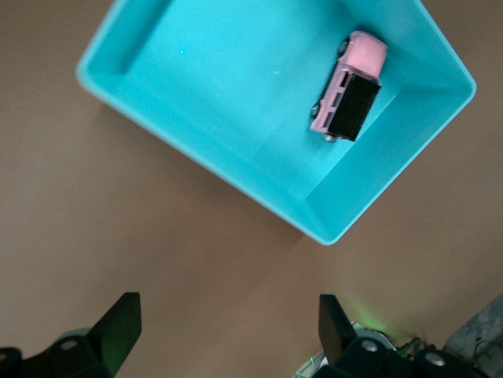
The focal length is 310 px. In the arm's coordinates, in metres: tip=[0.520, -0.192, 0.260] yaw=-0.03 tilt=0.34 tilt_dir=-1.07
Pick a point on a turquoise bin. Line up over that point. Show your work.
Turquoise bin: at (222, 78)
Where the gripper would land: (207, 159)
Gap right in the image ~ 0.024 m
Gap up in the image ~ 0.099 m
Image right, in the arm's axes = (cos(yaw), sin(yaw)) = (cos(-0.03), sin(-0.03)) = (1.000, -0.030)
Image up, in the arm's axes = (-sin(yaw), cos(yaw)) = (0.030, 1.000)
Move = gap right * image right + gap up * image up = 0.024 * (1.000, -0.030) + 0.099 * (0.030, 1.000) = (0.027, 0.098) m
New position = tip + move = (0.520, -0.192) + (0.027, 0.098) = (0.547, -0.094) m
Distance to move = sqrt(0.027**2 + 0.098**2) = 0.102 m
Lined up before moving (within 0.02 m)? 0.102 >= 0.02, so no
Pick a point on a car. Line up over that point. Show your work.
Car: at (339, 113)
Where the gripper would land: (207, 159)
Gap right in the image ~ 0.155 m
Gap up in the image ~ 0.059 m
Image right, in the arm's axes = (cos(yaw), sin(yaw)) = (cos(-0.03), sin(-0.03)) = (1.000, -0.030)
Image up, in the arm's axes = (-sin(yaw), cos(yaw)) = (0.030, 1.000)
Move = gap right * image right + gap up * image up = 0.155 * (1.000, -0.030) + 0.059 * (0.030, 1.000) = (0.157, 0.054) m
New position = tip + move = (0.520, -0.192) + (0.157, 0.054) = (0.677, -0.138) m
Distance to move = sqrt(0.157**2 + 0.054**2) = 0.166 m
Lined up before moving (within 0.02 m)? 0.166 >= 0.02, so no
